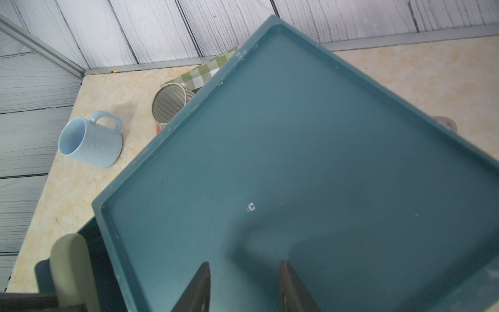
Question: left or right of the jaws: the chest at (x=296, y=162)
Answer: right

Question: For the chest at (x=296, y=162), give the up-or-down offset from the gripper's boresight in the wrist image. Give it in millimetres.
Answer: up: 39

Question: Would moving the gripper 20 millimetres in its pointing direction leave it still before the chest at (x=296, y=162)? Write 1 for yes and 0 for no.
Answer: 1

